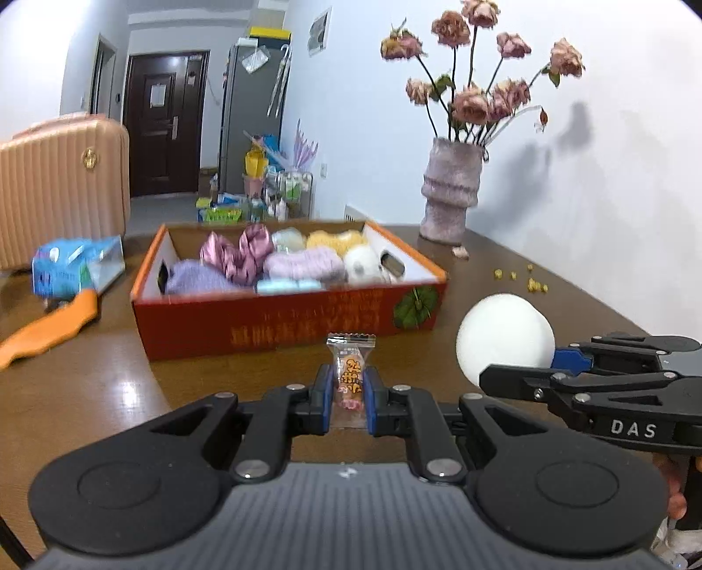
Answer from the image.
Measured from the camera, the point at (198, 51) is 314.2cm away.
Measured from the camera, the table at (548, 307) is 48.9cm away.
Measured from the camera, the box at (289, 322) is 30.0cm away.
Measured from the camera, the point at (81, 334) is 27.4cm away.
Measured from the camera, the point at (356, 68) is 142.9cm away.
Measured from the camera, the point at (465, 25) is 40.4cm away.
